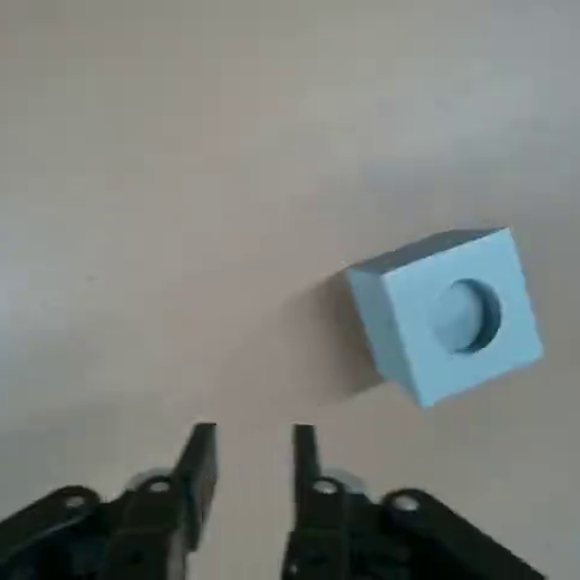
whats the distance to the cube from the gripper fingers
Report lengths in cm. Just the number.
Answer:
19.9
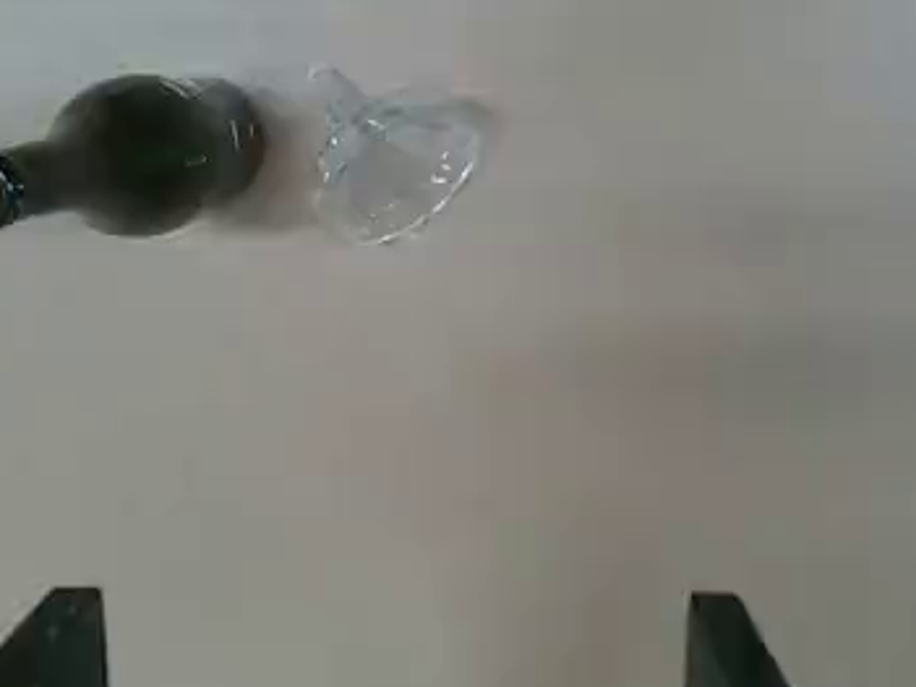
whats the distance to the dark bottle from the gripper fingers
Report lengths in cm. Just the number.
Answer:
38.4
